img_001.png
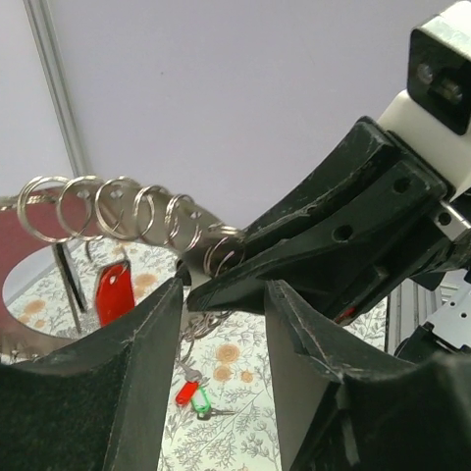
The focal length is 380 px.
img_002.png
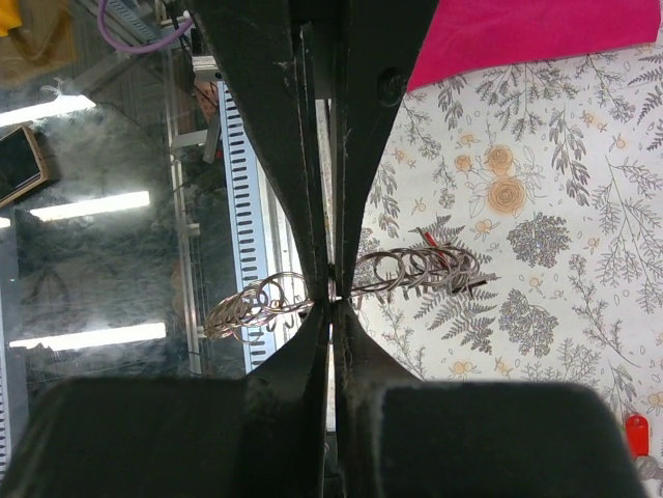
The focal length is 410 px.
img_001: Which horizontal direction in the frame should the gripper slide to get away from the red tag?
right
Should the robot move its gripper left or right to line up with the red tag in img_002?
right
